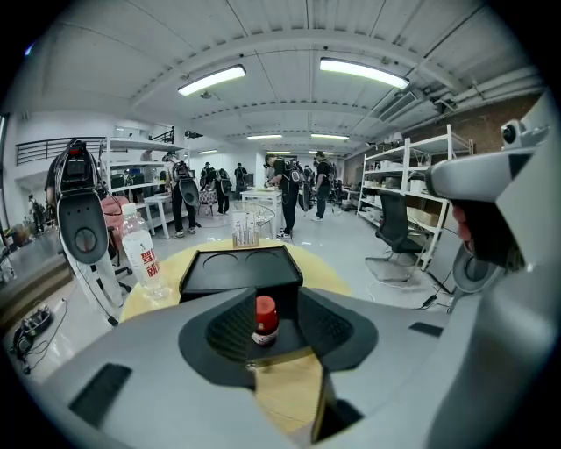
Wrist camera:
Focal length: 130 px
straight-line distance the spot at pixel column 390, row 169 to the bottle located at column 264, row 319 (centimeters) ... 350.4
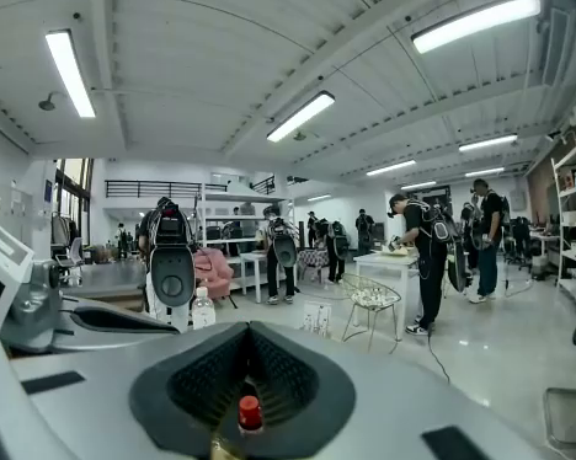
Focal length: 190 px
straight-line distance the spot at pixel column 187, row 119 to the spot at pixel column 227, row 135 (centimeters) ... 79.1
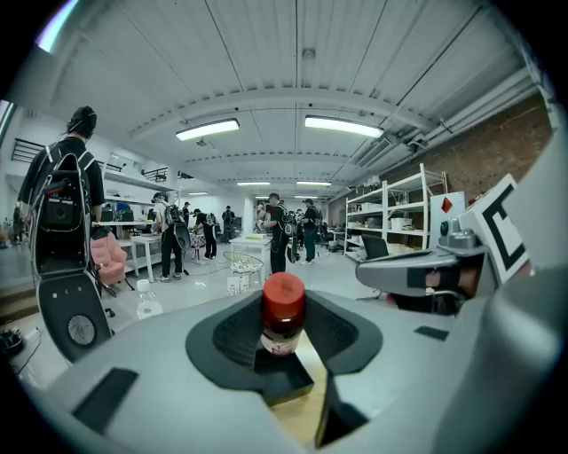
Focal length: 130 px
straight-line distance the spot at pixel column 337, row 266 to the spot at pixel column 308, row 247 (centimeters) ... 90.5
